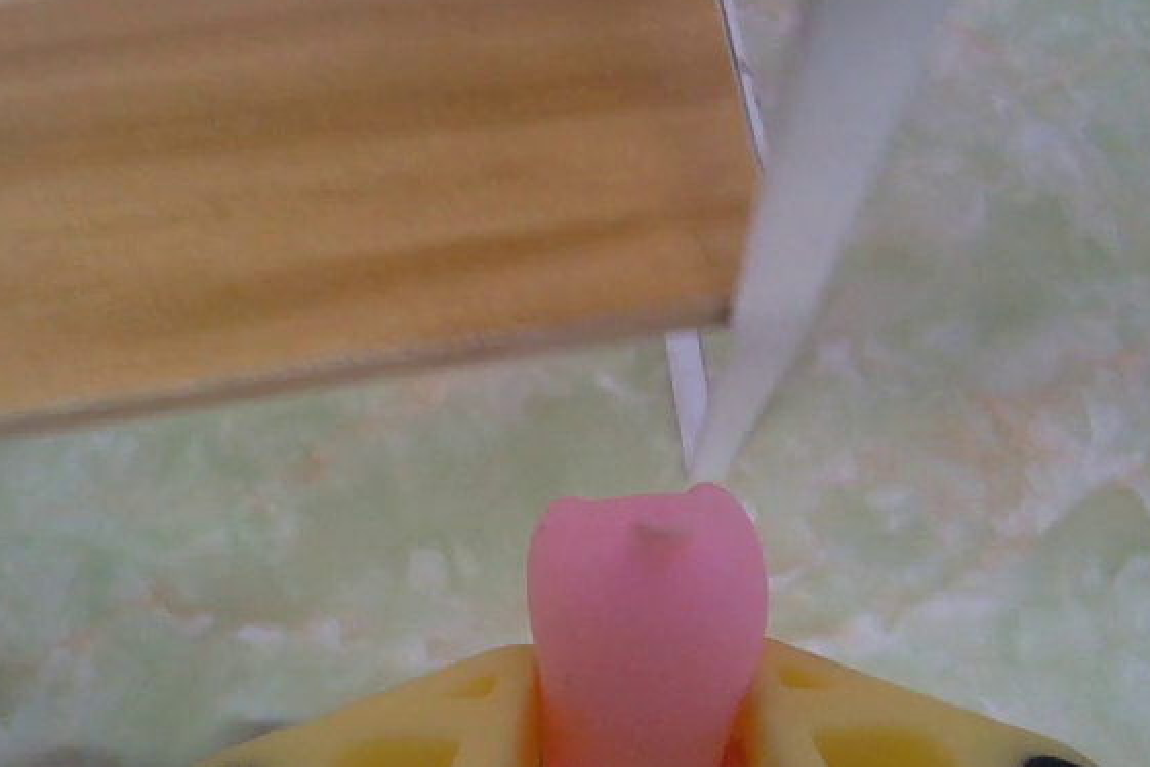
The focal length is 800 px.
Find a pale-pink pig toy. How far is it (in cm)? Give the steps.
Location: (646, 640)
Endpoints: (538, 670), (759, 670)
Apparent size = 759 − 538 = 221 px
True size ≈ 2.2 cm
Depth = focal length × true size / apparent size = 800 × 2.2 / 221 = 8.0 cm
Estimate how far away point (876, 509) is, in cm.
26.8
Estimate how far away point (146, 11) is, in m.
0.139
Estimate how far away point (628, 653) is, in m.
0.077
